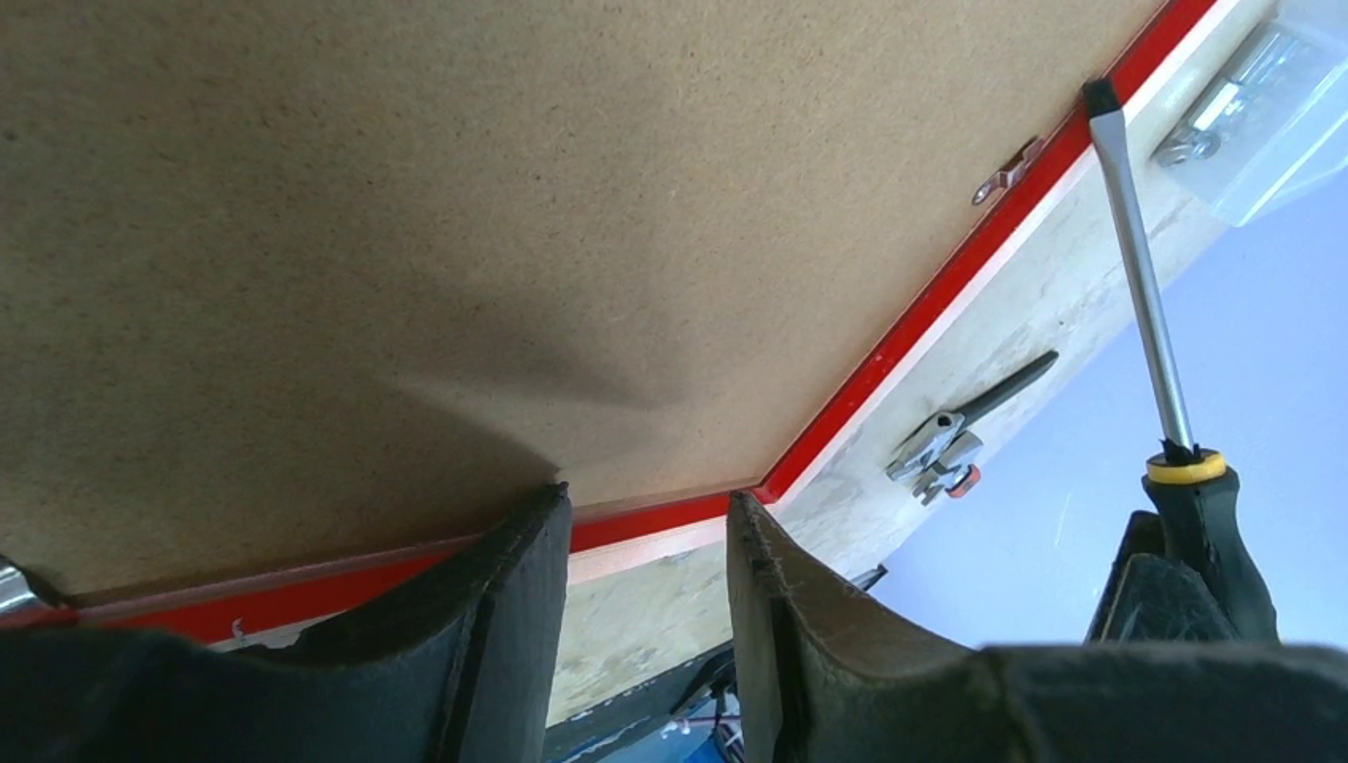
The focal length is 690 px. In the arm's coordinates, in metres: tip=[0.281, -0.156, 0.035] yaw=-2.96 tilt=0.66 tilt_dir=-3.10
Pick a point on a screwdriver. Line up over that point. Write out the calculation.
Screwdriver: pixel (1191, 484)
Where the gripper would land: (612, 455)
Gap right in the image: about 0.114 m
Gap up in the image: about -0.013 m
Image right, in the arm's axes = (cos(yaw), sin(yaw)) = (cos(-2.96), sin(-2.96)) = (-0.984, -0.181)
Image up, in the arm's axes = (-sin(yaw), cos(yaw)) = (0.181, -0.984)
Move = gap right * image right + gap up * image up = 0.114 * (-0.984, -0.181) + (-0.013) * (0.181, -0.984) = (-0.115, -0.008) m
New position = tip + move = (0.281, -0.156) + (-0.115, -0.008) = (0.166, -0.164) m
Length of the move = sqrt((-0.115)^2 + (-0.008)^2) = 0.115 m
Lined up before the move (within 0.02 m)? 0.115 >= 0.02, so no
